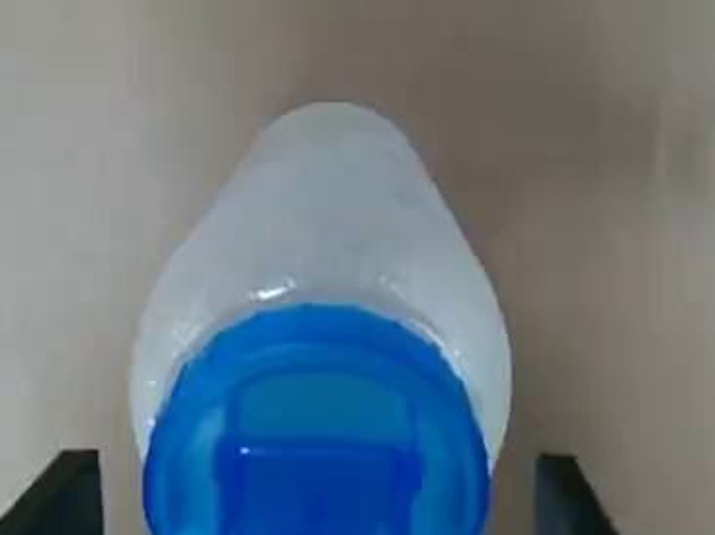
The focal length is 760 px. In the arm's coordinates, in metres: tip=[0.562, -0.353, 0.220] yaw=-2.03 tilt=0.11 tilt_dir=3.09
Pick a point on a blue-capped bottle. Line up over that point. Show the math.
Blue-capped bottle: at (315, 309)
Going straight down, the gripper lands at: (322, 465)
Error right in the image ~ 0.000 m
Error up in the image ~ 0.039 m
Image right, in the arm's axes = (cos(yaw), sin(yaw)) = (cos(-2.03), sin(-2.03)) = (-0.443, -0.896)
Image up, in the arm's axes = (-sin(yaw), cos(yaw)) = (0.896, -0.443)
Move = error right * image right + error up * image up = 0.000 * (-0.443, -0.896) + 0.039 * (0.896, -0.443) = (0.035, -0.017) m
Goal = tip + move = (0.562, -0.353) + (0.035, -0.017) = (0.597, -0.370) m
Length of the move = sqrt(0.035**2 + (-0.017)**2) = 0.039 m
Lined up before the move (within 0.02 m)? 0.039 >= 0.02, so no
